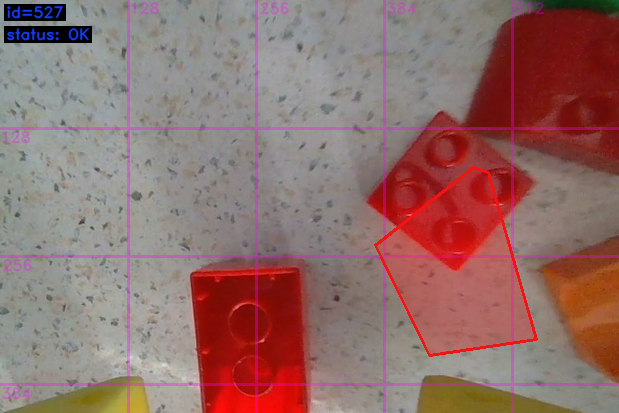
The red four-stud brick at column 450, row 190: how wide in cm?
3.0 cm
